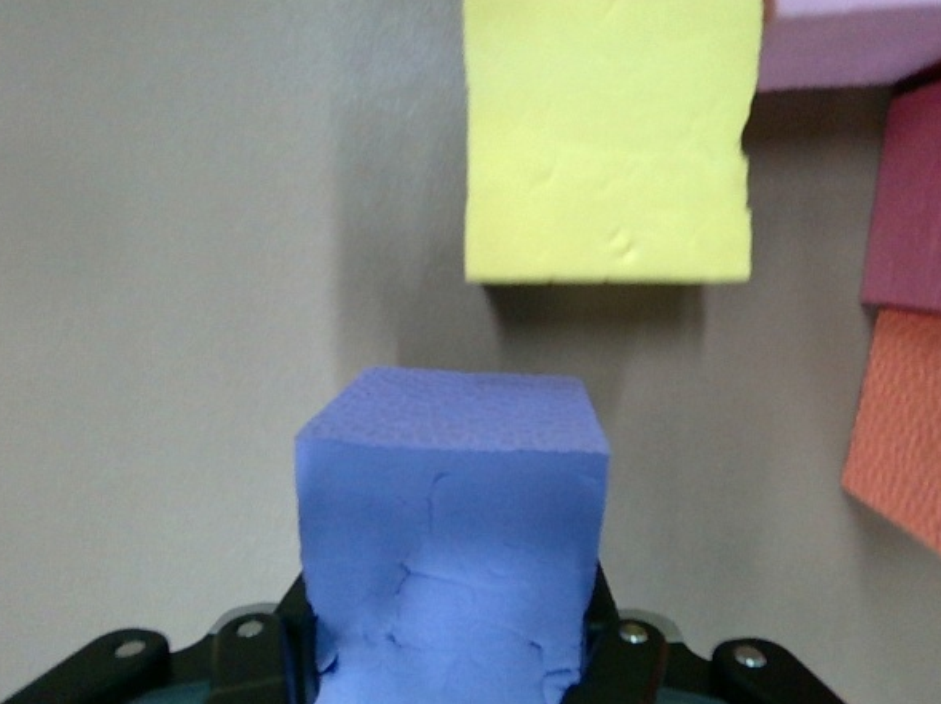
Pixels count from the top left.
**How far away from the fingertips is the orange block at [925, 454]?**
~131 mm

